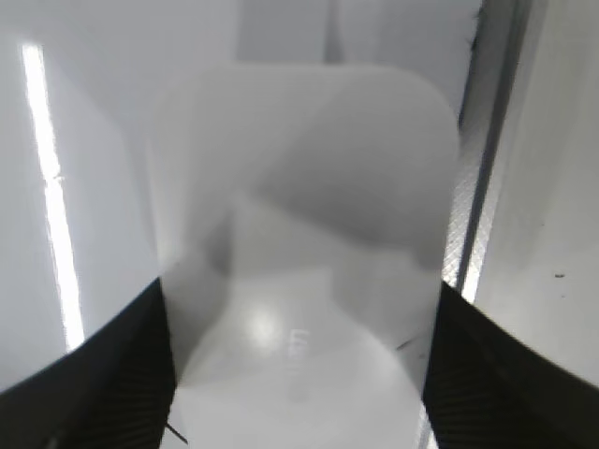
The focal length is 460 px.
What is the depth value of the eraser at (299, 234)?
9.3 centimeters
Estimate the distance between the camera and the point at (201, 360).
10.6 centimeters
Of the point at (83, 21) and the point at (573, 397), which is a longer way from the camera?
the point at (83, 21)
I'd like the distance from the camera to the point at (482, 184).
15.6 centimeters
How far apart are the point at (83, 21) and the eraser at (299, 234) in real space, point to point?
10.7 centimeters
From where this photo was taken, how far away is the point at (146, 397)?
9.2 centimeters
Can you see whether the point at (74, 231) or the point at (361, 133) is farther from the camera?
the point at (74, 231)
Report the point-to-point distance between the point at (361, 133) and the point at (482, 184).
8.5 centimeters
